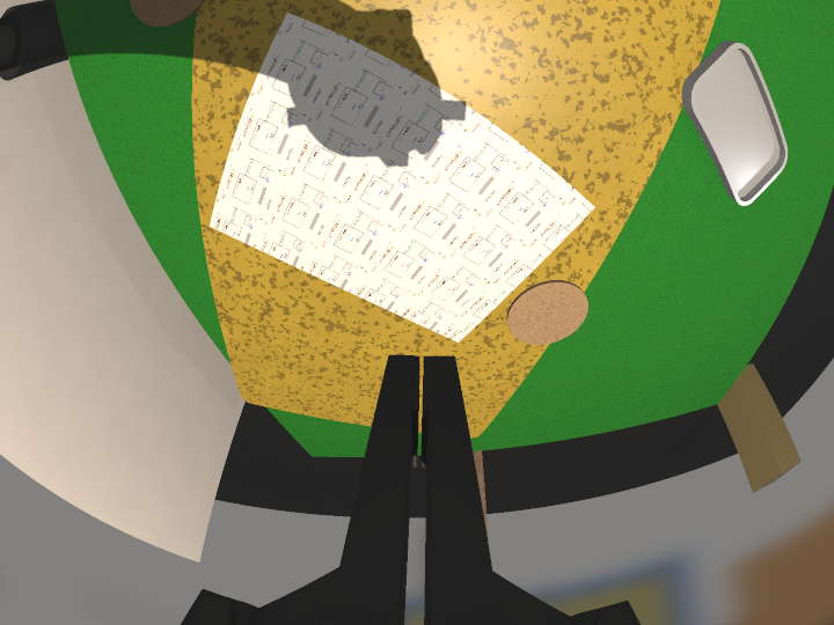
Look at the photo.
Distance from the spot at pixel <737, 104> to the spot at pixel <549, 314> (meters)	0.30
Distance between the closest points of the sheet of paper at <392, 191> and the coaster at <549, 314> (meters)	0.01
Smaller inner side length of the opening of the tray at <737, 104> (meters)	0.09
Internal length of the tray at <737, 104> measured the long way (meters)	0.15
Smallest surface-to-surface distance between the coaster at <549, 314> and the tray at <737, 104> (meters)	0.20
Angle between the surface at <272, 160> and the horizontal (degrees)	0
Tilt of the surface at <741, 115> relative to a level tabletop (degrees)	0
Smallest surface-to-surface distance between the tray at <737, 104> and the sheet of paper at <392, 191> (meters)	0.13
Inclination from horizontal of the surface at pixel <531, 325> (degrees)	0
